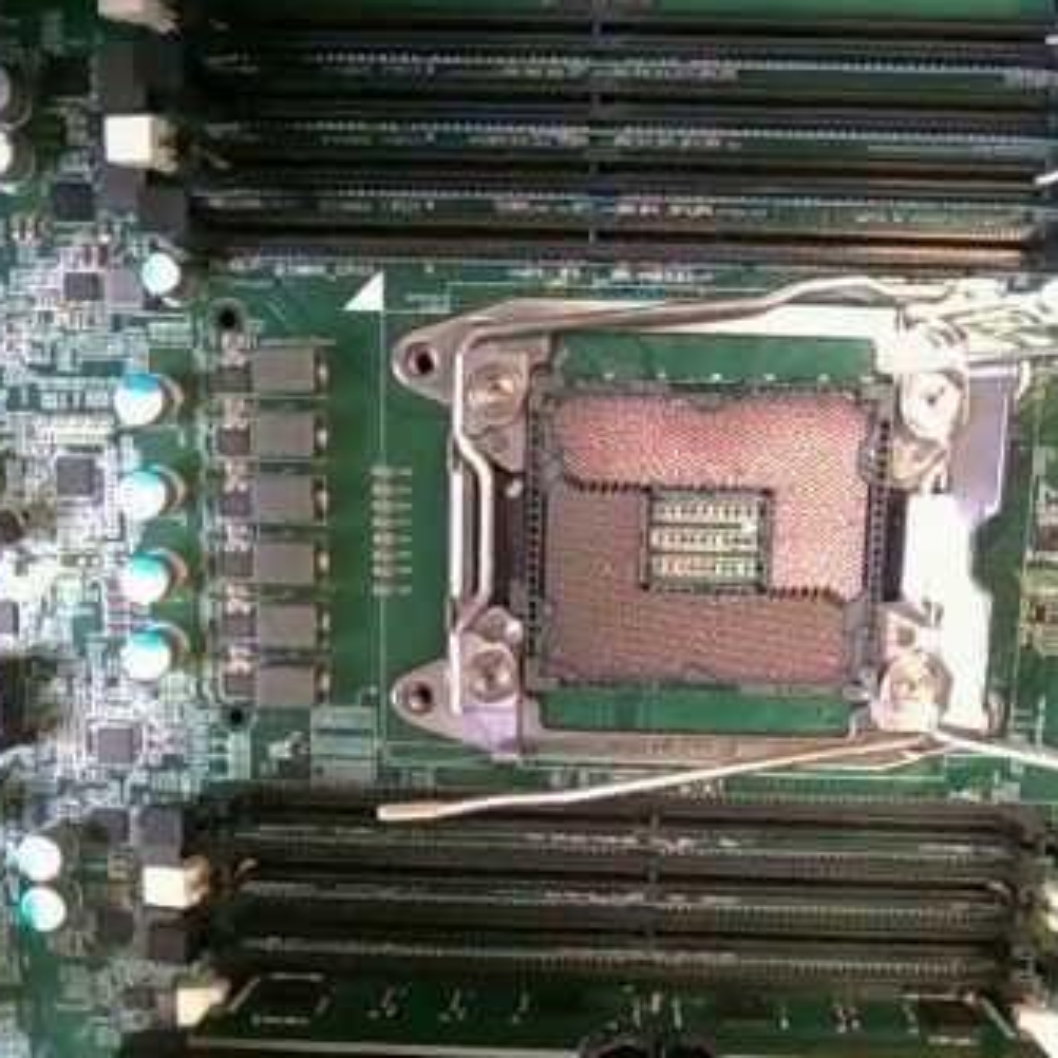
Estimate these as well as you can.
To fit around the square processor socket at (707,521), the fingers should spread 5.7 centimeters.
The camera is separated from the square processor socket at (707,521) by 20.6 centimeters.
